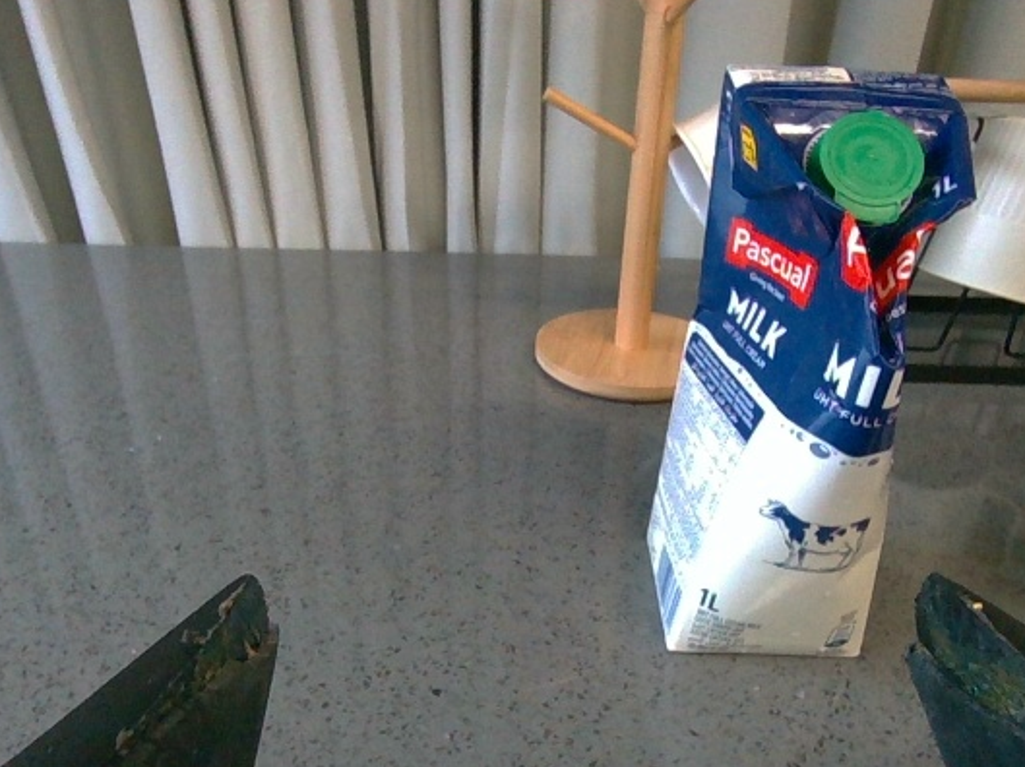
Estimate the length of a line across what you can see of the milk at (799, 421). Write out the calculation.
Physical size: about 19.9 cm
Opposite edges: (760, 651), (859, 74)
Size in the image = sqrt((859 - 760)^2 + (651 - 74)^2) = 585 px
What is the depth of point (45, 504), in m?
0.368
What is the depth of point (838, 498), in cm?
23.2
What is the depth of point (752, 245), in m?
0.252
